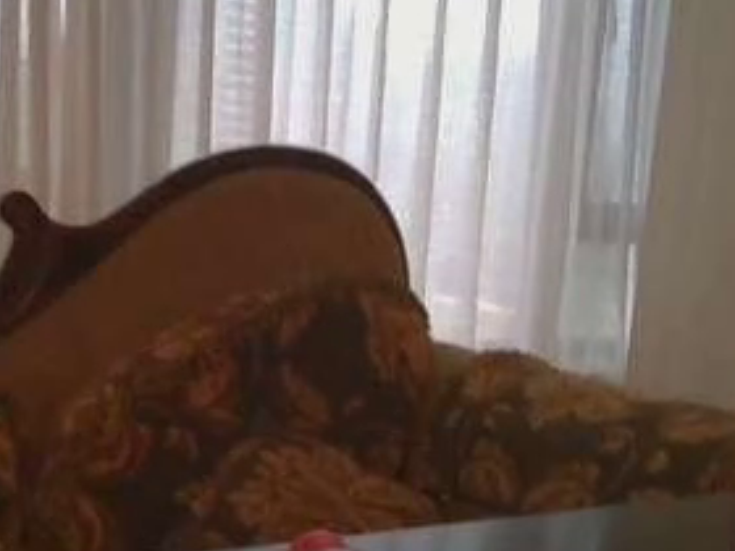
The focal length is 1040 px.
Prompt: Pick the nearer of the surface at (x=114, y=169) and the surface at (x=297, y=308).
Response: The surface at (x=297, y=308).

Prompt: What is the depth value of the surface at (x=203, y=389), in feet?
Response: 5.3 ft.

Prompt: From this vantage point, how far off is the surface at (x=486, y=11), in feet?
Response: 9.7 ft.

